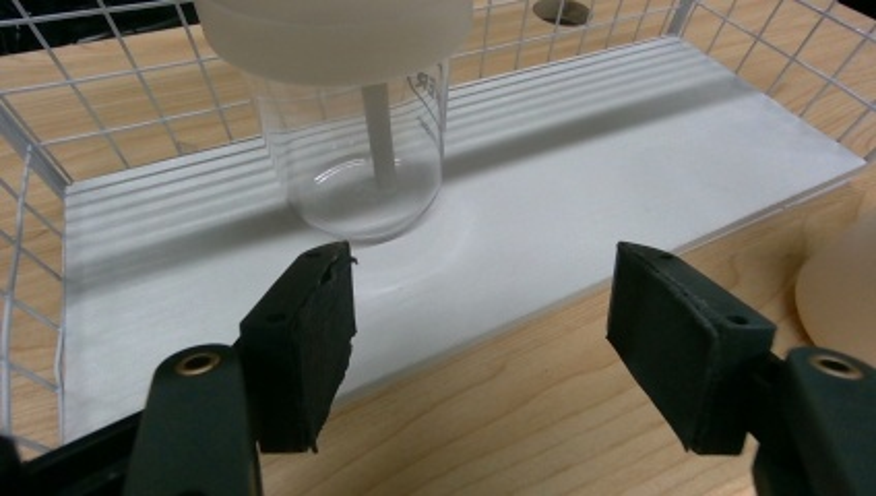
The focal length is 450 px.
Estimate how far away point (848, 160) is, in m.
0.247
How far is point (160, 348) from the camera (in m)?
0.166
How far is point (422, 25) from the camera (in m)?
0.121
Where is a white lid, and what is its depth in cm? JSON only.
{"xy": [304, 42], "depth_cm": 11.4}
